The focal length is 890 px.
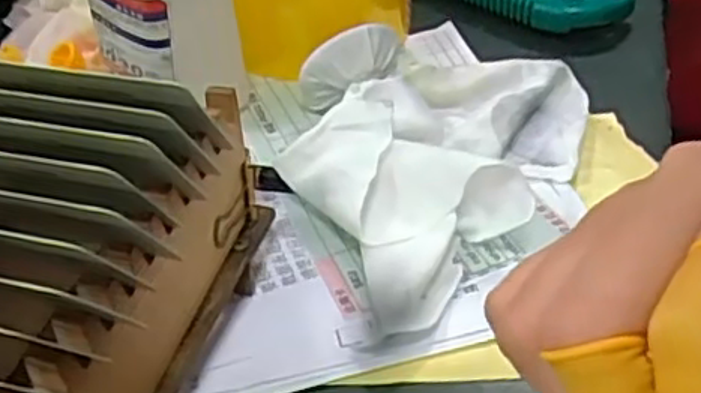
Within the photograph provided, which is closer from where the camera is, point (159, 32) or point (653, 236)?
point (653, 236)

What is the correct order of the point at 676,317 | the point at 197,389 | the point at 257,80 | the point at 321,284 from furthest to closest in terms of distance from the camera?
the point at 257,80 → the point at 321,284 → the point at 197,389 → the point at 676,317

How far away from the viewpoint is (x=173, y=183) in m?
0.286

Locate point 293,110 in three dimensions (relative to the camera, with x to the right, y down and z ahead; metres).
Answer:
(-0.028, -0.043, 0.440)

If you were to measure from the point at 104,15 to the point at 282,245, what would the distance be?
0.132 metres

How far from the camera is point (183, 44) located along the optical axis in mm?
426

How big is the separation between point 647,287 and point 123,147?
0.571 feet

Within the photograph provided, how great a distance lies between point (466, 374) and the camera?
317mm

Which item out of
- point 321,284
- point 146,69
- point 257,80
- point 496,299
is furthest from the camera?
point 257,80

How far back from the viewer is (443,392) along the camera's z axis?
0.312 metres

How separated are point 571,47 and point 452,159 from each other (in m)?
0.158

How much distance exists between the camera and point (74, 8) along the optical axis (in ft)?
1.557

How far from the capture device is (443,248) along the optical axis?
0.348 metres

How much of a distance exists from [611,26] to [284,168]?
0.213 meters

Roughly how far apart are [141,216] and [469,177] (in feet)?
0.435

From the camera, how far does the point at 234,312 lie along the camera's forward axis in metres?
0.342

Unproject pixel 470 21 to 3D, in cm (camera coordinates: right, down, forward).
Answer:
(6.6, -9.7, 49.5)

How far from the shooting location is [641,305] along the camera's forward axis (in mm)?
166

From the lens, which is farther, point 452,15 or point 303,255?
point 452,15

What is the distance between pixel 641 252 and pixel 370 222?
0.617 ft

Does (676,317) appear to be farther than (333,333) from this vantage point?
No

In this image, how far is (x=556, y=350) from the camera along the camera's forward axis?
0.551ft

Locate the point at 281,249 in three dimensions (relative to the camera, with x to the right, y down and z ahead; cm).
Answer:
(-2.9, 2.2, 36.7)
